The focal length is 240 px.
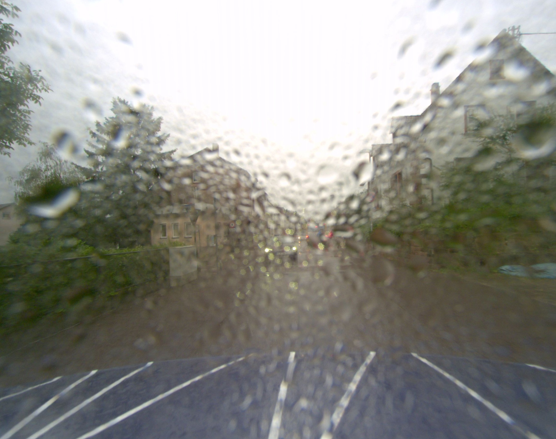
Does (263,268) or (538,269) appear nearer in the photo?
(538,269)

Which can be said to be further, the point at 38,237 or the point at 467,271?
the point at 38,237

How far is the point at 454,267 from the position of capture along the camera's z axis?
735 centimetres

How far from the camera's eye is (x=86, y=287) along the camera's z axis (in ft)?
14.4

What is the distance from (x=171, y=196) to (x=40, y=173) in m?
20.2

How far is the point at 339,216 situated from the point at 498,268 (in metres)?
17.7

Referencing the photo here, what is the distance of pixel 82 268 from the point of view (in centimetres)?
454

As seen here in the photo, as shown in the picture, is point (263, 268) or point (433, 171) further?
point (433, 171)

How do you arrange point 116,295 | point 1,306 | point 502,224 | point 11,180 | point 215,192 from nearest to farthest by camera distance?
point 1,306, point 116,295, point 502,224, point 215,192, point 11,180

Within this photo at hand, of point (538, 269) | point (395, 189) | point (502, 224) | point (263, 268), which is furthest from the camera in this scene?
point (395, 189)

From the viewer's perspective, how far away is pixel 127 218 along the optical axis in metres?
23.9

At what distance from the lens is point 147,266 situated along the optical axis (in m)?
6.40

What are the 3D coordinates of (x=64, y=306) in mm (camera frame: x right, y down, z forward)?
(-3444, 1417, 4014)

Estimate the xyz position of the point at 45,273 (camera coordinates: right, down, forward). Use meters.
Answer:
(-3.54, 0.84, 3.85)

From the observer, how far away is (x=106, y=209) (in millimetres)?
23354

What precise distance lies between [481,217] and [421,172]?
17.1 feet

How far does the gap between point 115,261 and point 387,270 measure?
8.62m

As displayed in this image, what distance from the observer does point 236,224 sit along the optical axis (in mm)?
23806

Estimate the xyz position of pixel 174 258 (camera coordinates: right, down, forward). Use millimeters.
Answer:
(-2893, 1123, 6888)

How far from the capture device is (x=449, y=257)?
745 cm

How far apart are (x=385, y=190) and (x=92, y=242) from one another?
36.8 meters

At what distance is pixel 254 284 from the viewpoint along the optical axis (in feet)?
25.2

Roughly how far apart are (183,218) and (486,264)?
70.6 ft
